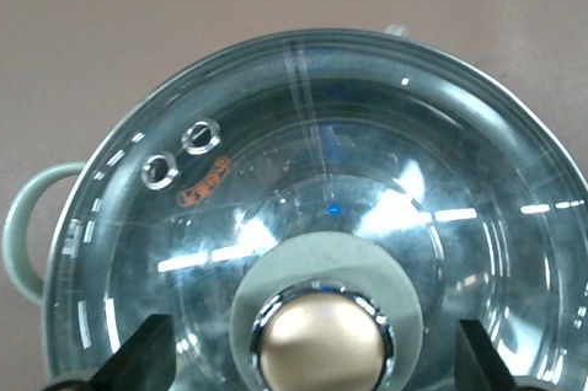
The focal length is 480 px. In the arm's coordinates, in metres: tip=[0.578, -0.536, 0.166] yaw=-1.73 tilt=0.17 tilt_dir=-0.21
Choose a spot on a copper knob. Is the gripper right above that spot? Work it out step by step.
Copper knob: at (324, 346)
Going straight down, the gripper lands at: (315, 344)
Offset right in the image ~ 0.005 m
Offset up in the image ~ 0.007 m
Image right, in the arm's axes = (cos(yaw), sin(yaw)) = (cos(-1.73), sin(-1.73)) = (-0.159, -0.987)
Image up, in the arm's axes = (-sin(yaw), cos(yaw)) = (0.987, -0.159)
Move = offset right * image right + offset up * image up = 0.005 * (-0.159, -0.987) + 0.007 * (0.987, -0.159) = (0.006, -0.006) m
Target = tip + move = (0.578, -0.536) + (0.006, -0.006) = (0.584, -0.542) m
Distance to move = sqrt(0.006**2 + (-0.006)**2) = 0.008 m
Lined up (within 0.02 m)? 0.008 < 0.02, so yes
